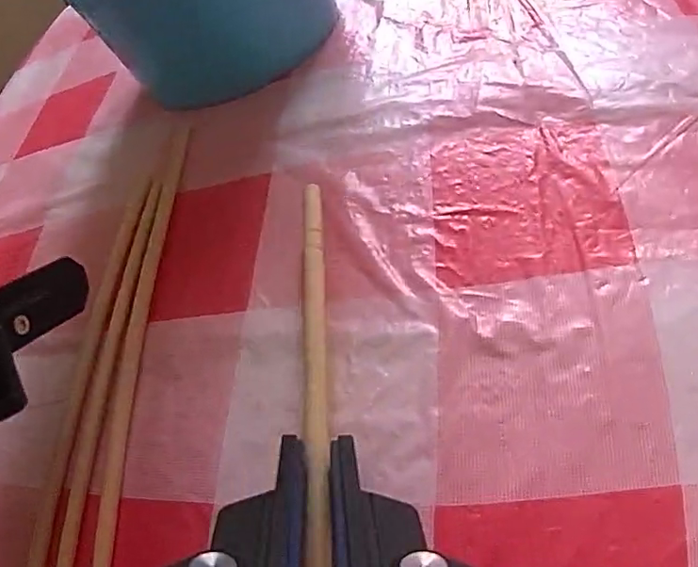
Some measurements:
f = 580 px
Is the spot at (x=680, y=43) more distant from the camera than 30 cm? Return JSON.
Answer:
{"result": false}
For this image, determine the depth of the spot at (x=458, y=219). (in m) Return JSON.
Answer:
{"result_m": 0.162}
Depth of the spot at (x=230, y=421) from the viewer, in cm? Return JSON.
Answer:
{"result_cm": 14.7}
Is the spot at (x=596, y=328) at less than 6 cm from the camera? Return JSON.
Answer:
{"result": false}
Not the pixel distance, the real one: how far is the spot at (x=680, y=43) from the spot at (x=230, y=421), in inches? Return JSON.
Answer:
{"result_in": 7.9}
